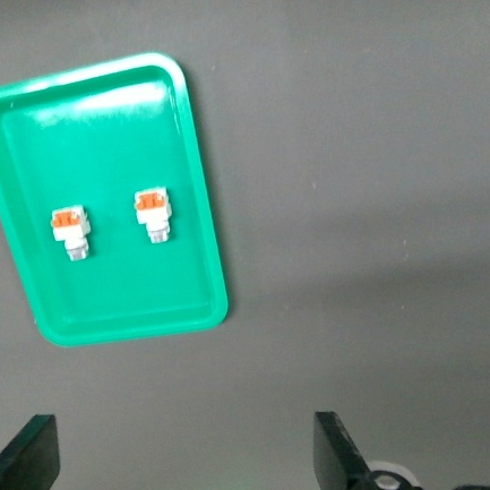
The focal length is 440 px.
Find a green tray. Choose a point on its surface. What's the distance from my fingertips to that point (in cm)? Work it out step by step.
Where the fingertips would meet: at (187, 442), depth ~ 16.4 cm
Green tray: at (89, 136), depth ~ 53.0 cm
Forward = object depth - fingertip depth = 53.0 - 16.4 = 36.6 cm
Right of the fingertips ~ -14.1 cm
Down from the fingertips ~ -23.2 cm
Total distance = sqrt(forward**2 + right**2 + down**2) = sqrt(36.6**2 + (-14.1)**2 + (-23.2)**2) = 45.6 cm
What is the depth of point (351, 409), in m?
0.621
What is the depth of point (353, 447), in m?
0.126
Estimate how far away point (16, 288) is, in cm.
61.1
